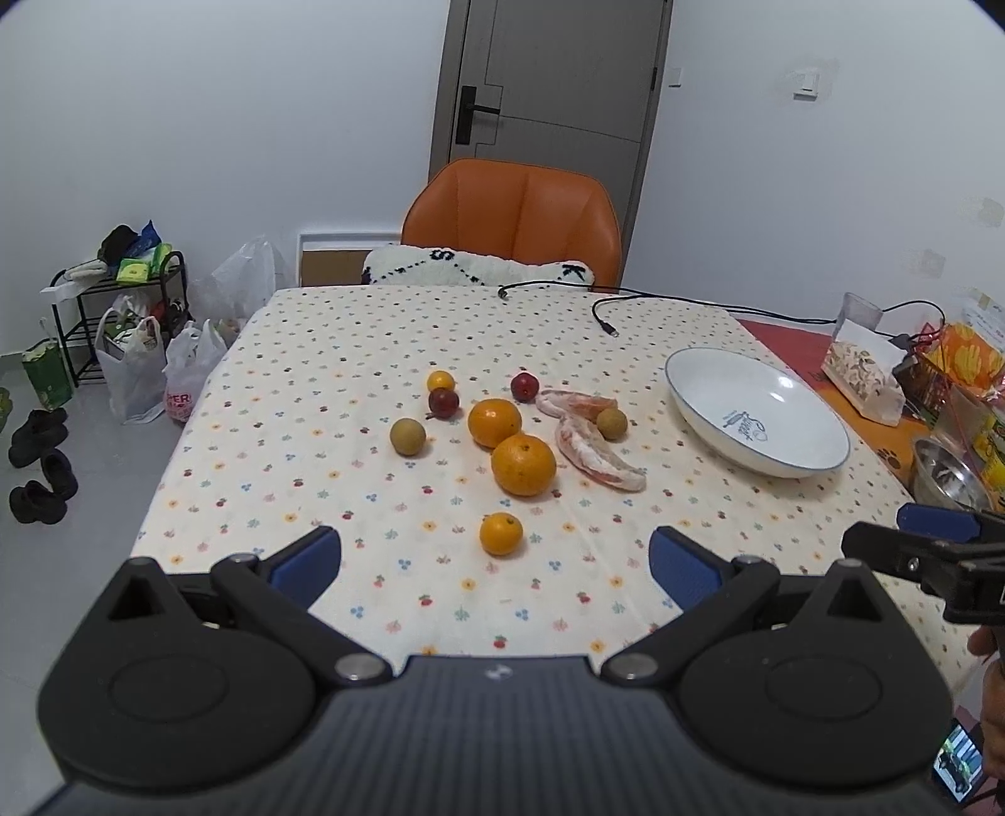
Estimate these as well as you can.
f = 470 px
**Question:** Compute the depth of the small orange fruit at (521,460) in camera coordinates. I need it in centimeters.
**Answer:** 30.1

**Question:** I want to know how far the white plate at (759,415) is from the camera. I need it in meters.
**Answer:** 0.444

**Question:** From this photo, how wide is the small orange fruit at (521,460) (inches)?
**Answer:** 1.7

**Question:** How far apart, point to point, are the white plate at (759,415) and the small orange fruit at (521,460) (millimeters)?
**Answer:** 300

